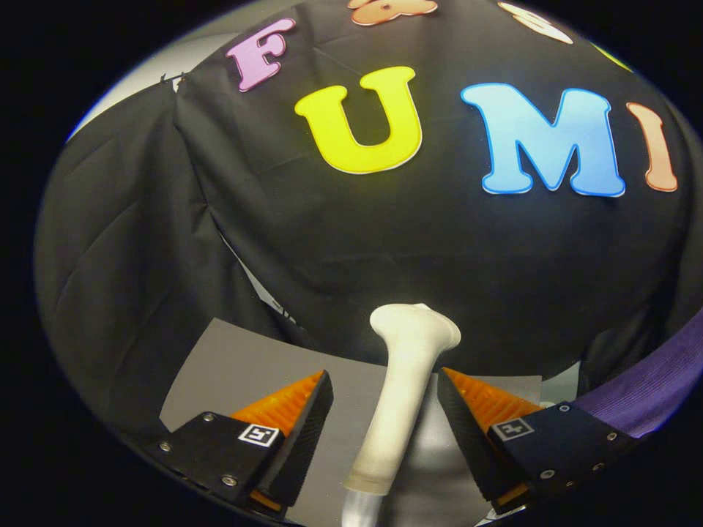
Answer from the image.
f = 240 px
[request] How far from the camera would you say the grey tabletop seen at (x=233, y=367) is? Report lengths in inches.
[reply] 12
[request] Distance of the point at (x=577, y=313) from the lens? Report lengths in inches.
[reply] 19
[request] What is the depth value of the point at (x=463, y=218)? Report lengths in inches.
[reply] 20
